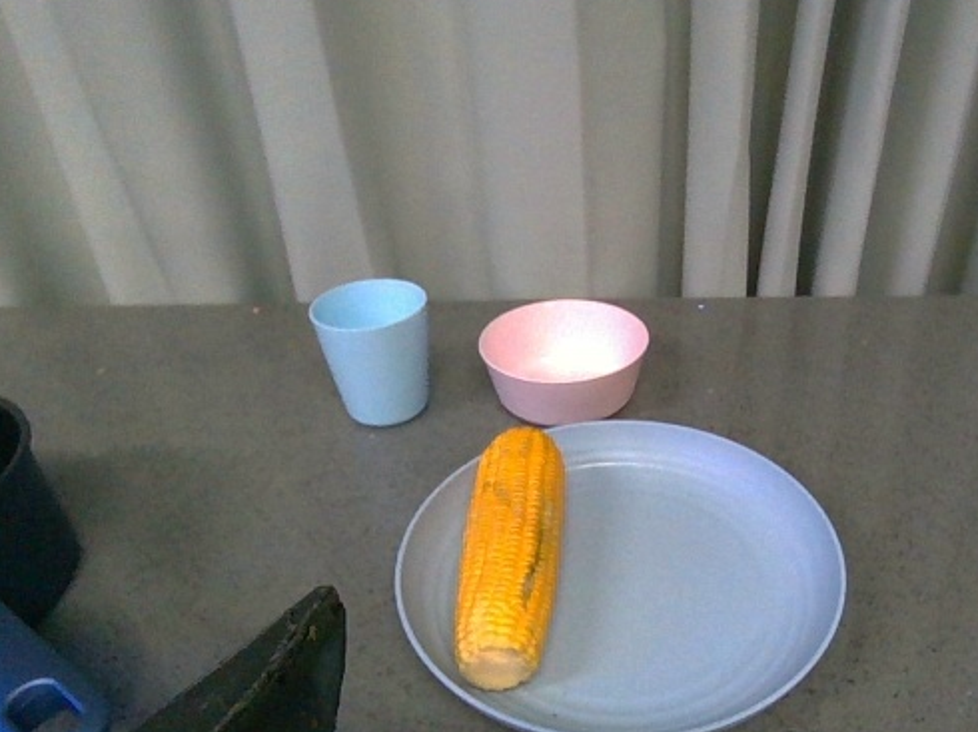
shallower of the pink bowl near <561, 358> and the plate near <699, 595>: plate
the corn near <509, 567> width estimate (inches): 1.8
